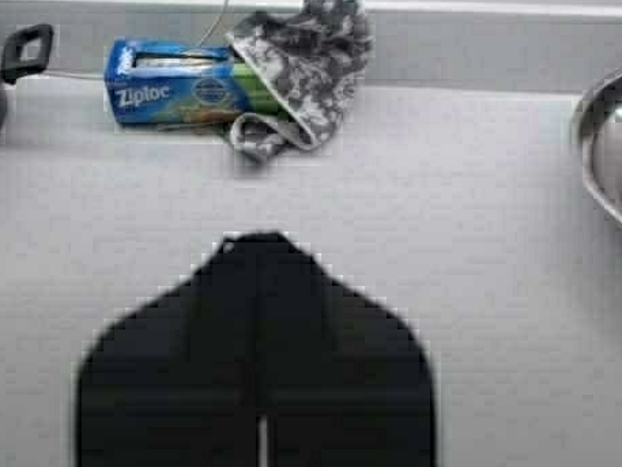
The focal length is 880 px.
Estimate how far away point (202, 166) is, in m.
0.855
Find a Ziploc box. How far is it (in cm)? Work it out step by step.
Pixel: (157, 81)
Edge pixels: (106, 81), (237, 81)
Span in the image = 237 - 106 = 131 px
Physical span ≈ 13.2 cm
Distance = focal length · physical span / span in the image = 880 · 13.2 / 131 = 88.7 cm
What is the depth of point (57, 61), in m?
0.965
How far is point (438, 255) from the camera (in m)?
0.763
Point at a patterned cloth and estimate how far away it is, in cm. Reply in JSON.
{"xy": [312, 55], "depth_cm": 84.4}
